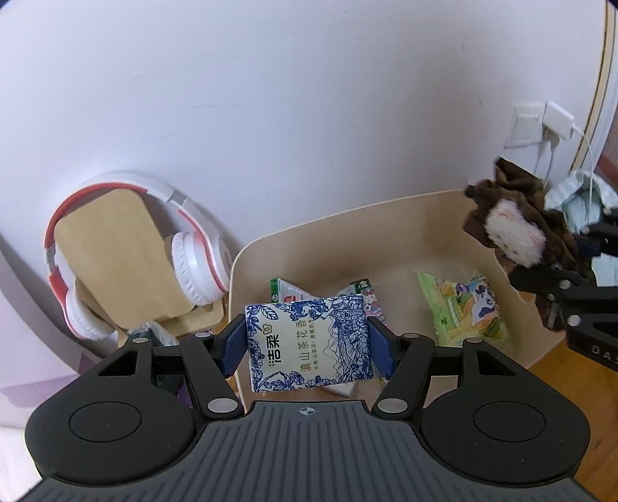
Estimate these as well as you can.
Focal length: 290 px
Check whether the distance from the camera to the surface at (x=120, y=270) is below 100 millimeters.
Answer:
No
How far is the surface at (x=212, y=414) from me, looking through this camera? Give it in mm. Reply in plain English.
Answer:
Measured from the camera, the surface at (x=212, y=414) is 58 millimeters away.
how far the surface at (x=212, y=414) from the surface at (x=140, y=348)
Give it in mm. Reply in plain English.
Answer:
Between the surface at (x=212, y=414) and the surface at (x=140, y=348), the distance is 42 millimeters.
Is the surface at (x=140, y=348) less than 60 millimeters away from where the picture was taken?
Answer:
No
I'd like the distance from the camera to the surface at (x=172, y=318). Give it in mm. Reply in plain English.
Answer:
The distance from the camera to the surface at (x=172, y=318) comes out to 347 millimeters.
